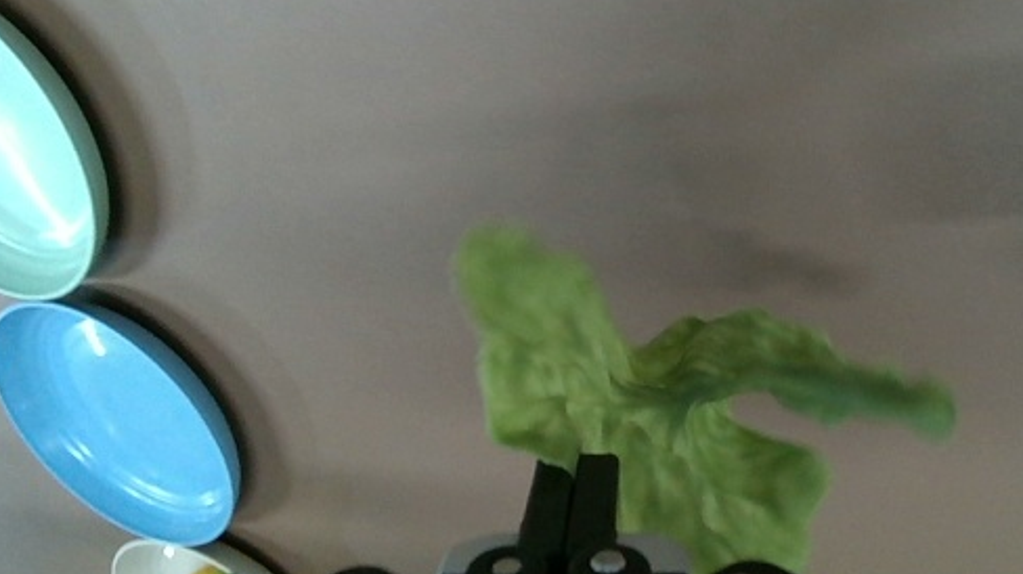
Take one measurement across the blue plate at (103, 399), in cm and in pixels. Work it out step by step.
Physical size ≈ 19.9 cm
Opposite edges: (8, 307), (227, 527)
Apparent size = √((227 − 8)² + (527 − 307)²) = 310 px
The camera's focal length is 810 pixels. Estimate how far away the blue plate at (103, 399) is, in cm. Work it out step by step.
Distance = focal length × physical size ÷ apparent size = 810 × 19.9 ÷ 310 = 52.0 cm
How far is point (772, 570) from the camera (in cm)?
11.2
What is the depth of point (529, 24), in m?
0.323
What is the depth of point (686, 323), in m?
0.217
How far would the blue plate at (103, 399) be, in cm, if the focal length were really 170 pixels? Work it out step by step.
Distance = focal length × physical size ÷ apparent size = 170 × 19.9 ÷ 310 = 10.9 cm
